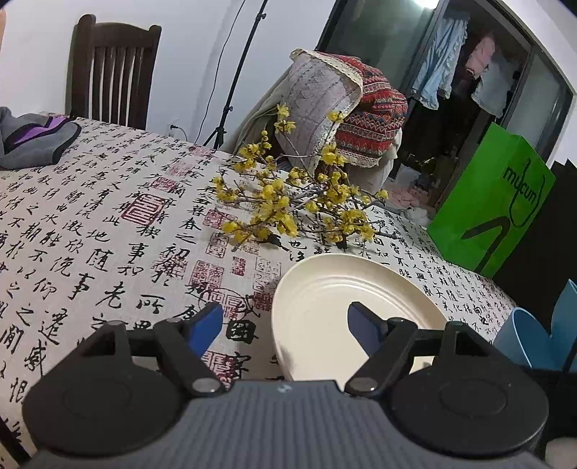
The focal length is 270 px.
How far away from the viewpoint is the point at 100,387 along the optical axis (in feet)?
0.157

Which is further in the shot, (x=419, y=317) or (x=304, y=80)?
(x=304, y=80)

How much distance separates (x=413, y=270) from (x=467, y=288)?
142mm

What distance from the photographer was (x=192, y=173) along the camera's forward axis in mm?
357

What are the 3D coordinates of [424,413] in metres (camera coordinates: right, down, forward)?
(0.030, 0.038, 0.044)

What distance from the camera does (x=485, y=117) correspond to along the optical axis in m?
2.455

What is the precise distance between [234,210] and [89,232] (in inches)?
6.76

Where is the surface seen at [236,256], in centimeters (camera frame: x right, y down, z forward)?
(-4.8, 1.5, 26.0)

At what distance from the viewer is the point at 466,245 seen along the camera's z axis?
42.4cm

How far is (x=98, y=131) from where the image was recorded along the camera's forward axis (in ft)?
1.220

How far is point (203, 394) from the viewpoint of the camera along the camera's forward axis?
2.17 inches

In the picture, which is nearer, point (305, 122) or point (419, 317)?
point (419, 317)

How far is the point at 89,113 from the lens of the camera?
1.764 ft

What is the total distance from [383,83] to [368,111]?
0.442ft

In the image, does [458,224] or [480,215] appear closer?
[480,215]

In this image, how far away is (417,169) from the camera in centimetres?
330.4

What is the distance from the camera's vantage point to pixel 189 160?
386mm

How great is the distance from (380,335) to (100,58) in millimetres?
828

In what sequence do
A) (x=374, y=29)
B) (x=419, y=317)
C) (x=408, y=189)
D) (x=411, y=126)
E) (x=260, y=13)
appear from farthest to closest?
(x=408, y=189), (x=411, y=126), (x=374, y=29), (x=260, y=13), (x=419, y=317)

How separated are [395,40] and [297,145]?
1408 millimetres

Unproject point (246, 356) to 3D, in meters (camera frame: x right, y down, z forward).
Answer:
(-0.028, 0.082, 0.178)

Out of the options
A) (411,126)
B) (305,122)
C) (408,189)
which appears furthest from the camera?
(408,189)

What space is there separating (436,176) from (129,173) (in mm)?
3906
